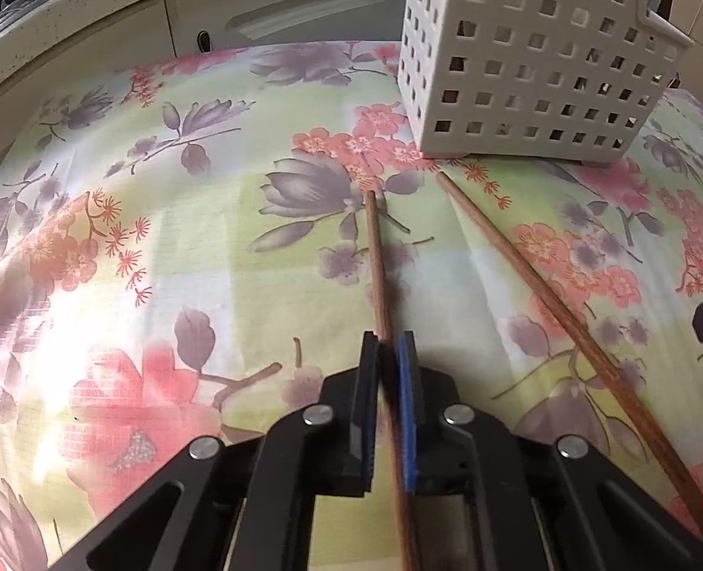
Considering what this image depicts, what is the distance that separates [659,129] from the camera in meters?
0.229

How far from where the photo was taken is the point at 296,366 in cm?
13.1

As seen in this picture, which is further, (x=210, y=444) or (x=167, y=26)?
(x=167, y=26)

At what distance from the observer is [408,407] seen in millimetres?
87

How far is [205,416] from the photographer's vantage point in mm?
120

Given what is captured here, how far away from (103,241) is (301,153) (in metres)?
0.115

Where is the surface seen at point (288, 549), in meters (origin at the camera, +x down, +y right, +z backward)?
(0.044, -0.011, -0.049)

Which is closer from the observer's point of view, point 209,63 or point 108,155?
point 108,155

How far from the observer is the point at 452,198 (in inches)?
6.76

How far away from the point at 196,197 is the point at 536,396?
0.578 feet

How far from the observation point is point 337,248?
0.512ft

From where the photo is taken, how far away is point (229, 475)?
7.3 centimetres

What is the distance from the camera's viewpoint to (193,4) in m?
0.284

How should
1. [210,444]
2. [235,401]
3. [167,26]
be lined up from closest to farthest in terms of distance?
1. [210,444]
2. [235,401]
3. [167,26]

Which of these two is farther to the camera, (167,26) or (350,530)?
(167,26)

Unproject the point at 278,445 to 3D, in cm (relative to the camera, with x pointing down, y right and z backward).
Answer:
(3.5, -1.6, -7.4)

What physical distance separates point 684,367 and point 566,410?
0.081 meters

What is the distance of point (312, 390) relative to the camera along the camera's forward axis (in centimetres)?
12.7

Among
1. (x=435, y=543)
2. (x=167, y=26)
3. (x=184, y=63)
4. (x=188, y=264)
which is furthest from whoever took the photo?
(x=167, y=26)

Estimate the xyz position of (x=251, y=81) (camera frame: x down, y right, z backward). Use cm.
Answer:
(-13.9, -7.3, -22.1)

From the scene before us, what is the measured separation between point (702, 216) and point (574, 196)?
0.439 feet

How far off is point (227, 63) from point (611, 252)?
294 millimetres

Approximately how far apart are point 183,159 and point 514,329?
186mm
